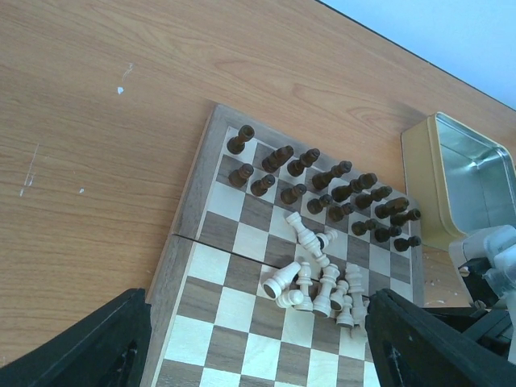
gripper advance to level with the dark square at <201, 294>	11.9 centimetres
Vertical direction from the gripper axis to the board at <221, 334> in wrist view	down
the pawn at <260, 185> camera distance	28.9 centimetres
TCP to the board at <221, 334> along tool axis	10.3 centimetres
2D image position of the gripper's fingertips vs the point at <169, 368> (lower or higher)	higher
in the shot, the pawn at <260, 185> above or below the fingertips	above
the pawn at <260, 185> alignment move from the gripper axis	right: 0.1 centimetres and down: 4.2 centimetres
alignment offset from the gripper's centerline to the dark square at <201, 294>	left: 4.5 centimetres and down: 10.3 centimetres
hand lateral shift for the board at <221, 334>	left: 2.9 centimetres
